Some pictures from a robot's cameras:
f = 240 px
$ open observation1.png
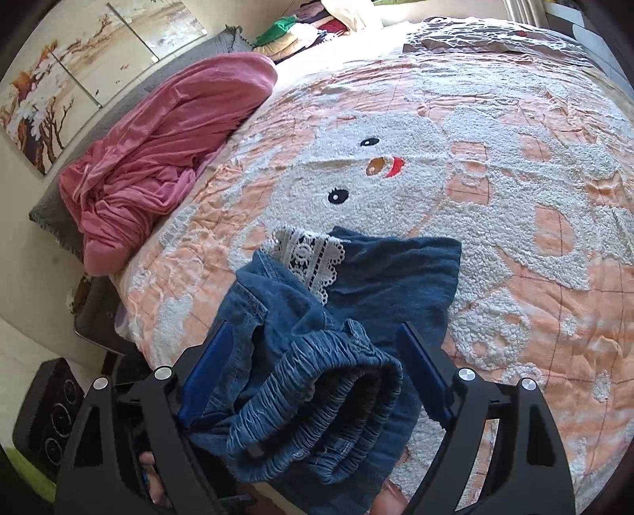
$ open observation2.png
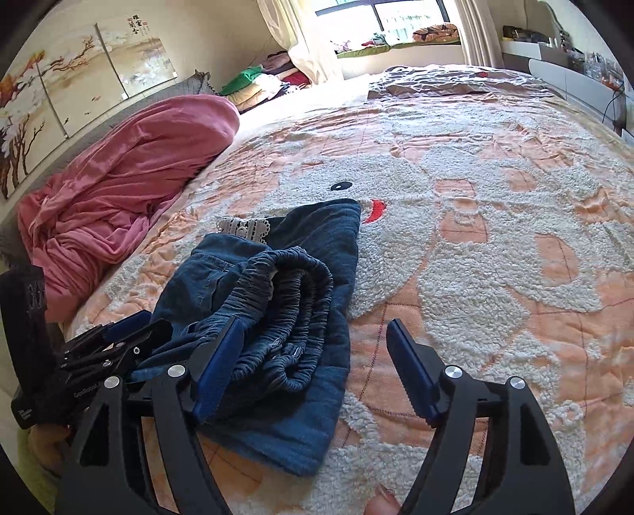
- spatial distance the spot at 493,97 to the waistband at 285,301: 0.704 meters
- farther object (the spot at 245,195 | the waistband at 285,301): the spot at 245,195
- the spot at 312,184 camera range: 0.347 meters
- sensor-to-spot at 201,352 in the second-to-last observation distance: 0.084 meters
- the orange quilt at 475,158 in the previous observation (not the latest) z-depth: 0.211 meters
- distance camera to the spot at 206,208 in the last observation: 0.455 meters
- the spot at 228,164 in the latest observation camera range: 0.630 meters
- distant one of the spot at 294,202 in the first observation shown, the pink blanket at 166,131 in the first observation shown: the pink blanket at 166,131 in the first observation shown
